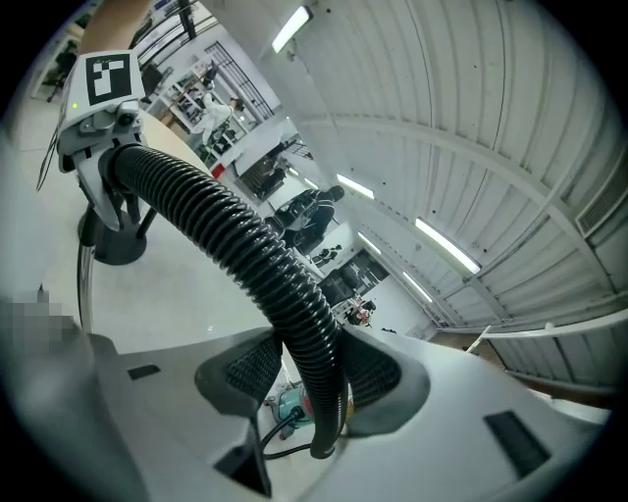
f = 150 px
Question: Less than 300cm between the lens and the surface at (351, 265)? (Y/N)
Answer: N

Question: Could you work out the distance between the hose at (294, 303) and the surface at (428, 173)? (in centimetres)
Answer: Around 254.5cm.

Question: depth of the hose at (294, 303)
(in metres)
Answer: That's 0.074m.

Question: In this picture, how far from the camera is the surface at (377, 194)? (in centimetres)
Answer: The camera is 326.3cm from the surface at (377, 194).

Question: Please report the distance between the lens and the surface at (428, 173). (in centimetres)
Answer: About 162.4cm.

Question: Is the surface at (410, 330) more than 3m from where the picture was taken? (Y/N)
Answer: Y

